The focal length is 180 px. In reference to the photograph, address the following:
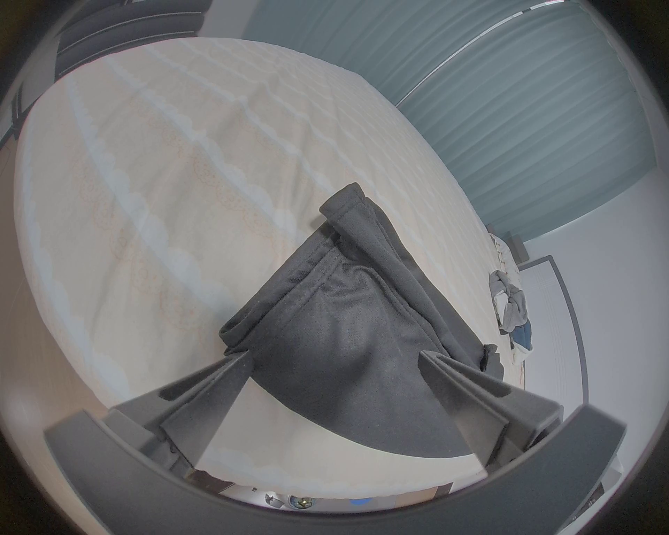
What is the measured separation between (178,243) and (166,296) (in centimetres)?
3.2

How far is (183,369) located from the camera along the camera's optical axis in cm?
7.0

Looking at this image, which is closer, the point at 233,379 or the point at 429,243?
the point at 233,379

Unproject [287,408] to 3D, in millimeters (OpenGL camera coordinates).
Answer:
(-28, -86, -91)

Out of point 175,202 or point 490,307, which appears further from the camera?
point 490,307

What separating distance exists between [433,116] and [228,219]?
1593mm

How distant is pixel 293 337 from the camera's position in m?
0.109

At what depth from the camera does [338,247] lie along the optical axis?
0.150m

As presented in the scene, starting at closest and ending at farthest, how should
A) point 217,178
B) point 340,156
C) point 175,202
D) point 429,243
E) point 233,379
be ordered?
point 233,379 → point 175,202 → point 217,178 → point 340,156 → point 429,243

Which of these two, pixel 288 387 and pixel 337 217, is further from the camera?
pixel 337 217

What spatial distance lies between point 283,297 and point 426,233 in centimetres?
27.8

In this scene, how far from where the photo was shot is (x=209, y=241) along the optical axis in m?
0.099

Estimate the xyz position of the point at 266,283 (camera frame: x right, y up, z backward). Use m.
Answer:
(-0.043, -0.010, -0.112)

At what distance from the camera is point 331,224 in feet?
0.478

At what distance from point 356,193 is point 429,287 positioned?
0.525 ft

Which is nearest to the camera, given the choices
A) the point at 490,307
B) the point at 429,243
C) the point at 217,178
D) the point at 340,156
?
the point at 217,178

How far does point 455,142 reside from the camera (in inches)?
40.65

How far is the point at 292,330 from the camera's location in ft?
0.361

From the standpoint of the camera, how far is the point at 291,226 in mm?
139

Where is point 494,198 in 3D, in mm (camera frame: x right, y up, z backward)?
(1388, 594, -1177)

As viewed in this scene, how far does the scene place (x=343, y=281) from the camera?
143mm

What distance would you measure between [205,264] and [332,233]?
98 millimetres

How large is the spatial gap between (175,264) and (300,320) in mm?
85
